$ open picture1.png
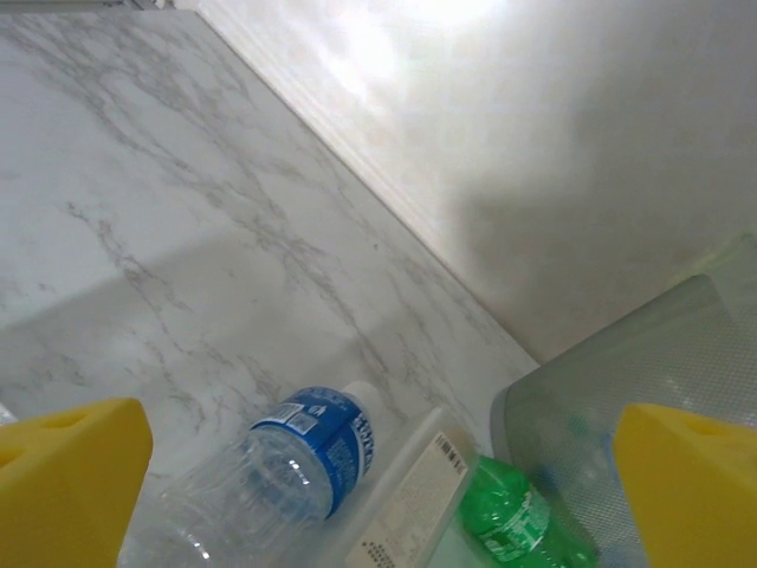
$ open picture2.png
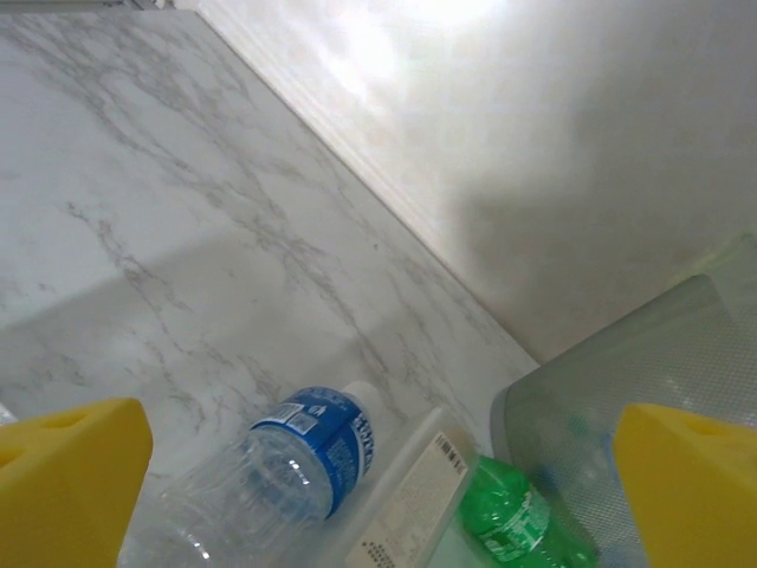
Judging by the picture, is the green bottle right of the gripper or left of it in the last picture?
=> right
